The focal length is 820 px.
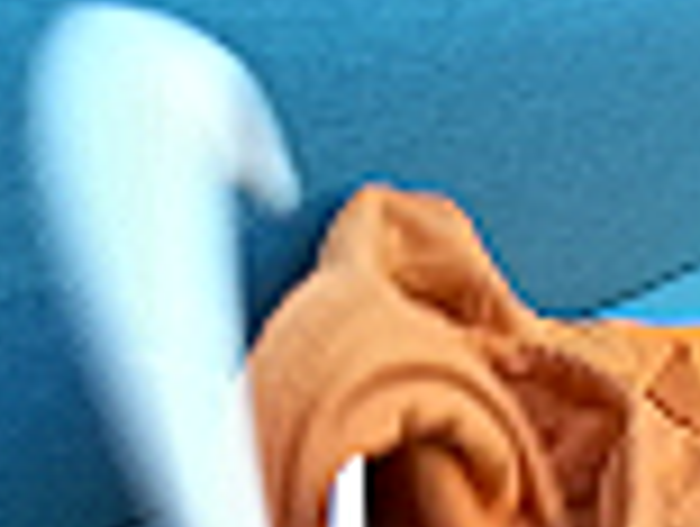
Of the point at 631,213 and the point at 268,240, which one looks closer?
the point at 268,240

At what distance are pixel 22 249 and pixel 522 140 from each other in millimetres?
215

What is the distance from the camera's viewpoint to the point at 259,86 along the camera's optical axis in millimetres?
262

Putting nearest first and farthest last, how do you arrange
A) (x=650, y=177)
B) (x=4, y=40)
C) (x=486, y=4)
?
(x=4, y=40) → (x=486, y=4) → (x=650, y=177)

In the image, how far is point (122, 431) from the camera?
12.87 inches

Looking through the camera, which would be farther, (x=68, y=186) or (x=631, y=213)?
(x=631, y=213)

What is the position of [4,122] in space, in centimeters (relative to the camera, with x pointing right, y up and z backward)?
(-8.8, 3.6, -21.9)

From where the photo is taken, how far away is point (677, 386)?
0.514m

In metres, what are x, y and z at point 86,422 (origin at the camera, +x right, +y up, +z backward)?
(-0.098, -0.060, -0.308)

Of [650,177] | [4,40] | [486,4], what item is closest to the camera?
[4,40]

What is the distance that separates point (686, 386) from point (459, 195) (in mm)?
254

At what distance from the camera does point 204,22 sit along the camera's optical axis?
0.238 meters

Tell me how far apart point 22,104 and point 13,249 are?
4.6cm

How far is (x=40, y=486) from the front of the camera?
1.046 feet

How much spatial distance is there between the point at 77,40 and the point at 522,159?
214 millimetres

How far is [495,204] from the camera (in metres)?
0.385

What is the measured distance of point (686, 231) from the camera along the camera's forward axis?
56.1 cm

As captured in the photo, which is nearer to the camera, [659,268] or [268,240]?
[268,240]

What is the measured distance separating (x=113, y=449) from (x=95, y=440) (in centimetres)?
1.2

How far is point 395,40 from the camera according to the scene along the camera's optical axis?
28.3 cm

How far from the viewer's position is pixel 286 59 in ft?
0.860

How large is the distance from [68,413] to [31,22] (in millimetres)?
147

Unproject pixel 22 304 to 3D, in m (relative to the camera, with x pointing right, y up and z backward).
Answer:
(-0.099, -0.013, -0.256)
